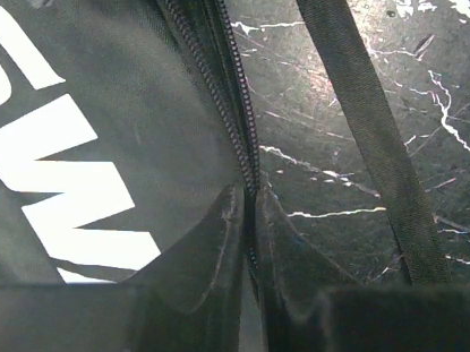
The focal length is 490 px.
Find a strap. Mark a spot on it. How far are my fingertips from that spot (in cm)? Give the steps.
Where the fingertips would meet: pixel (248, 199), depth ≈ 14.9 cm
Strap: pixel (396, 174), depth ≈ 21.8 cm
Ahead = object depth − fingertip depth = 21.8 − 14.9 = 6.9 cm
Right of the fingertips ≈ 6.5 cm
Down from the fingertips ≈ -0.3 cm
Distance = √(ahead² + right² + down²) = √(6.9² + 6.5² + (-0.3)²) = 9.5 cm
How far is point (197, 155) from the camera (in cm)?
17.7
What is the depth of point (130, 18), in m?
0.160
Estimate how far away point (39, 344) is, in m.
0.030
